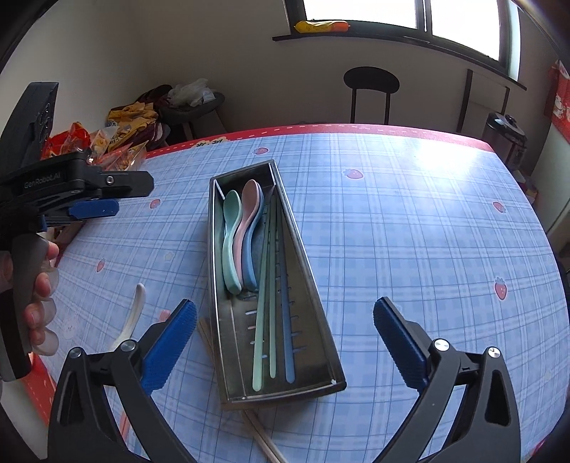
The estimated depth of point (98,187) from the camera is four inches.
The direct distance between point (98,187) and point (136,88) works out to fifty inches.
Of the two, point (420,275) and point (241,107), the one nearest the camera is point (420,275).
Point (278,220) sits eleven inches from the camera.
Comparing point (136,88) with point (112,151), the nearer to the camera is point (112,151).
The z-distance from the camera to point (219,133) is forty-four inches.
